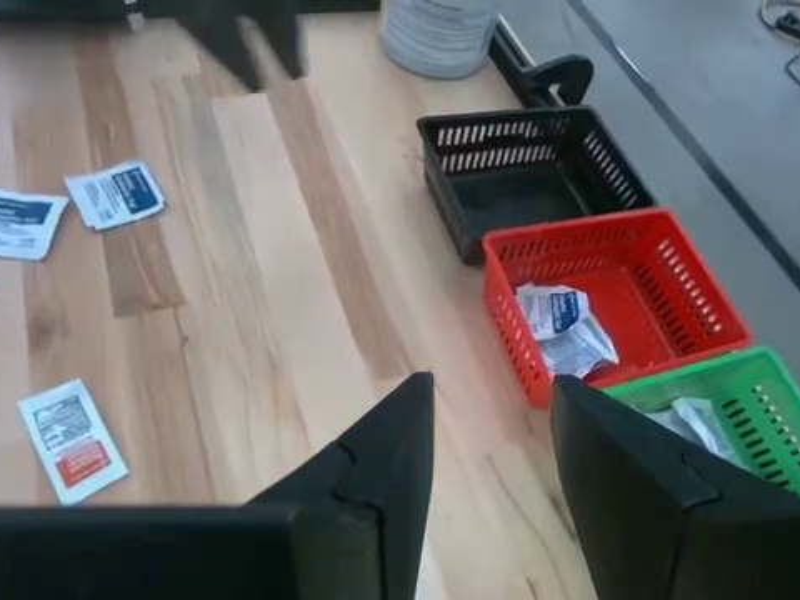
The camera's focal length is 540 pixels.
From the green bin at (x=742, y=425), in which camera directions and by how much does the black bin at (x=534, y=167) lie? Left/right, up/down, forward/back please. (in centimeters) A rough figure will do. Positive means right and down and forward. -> (-12, -20, +10)
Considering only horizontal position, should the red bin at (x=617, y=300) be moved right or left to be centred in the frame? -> left
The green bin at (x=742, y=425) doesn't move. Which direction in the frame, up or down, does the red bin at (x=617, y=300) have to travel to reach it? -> down
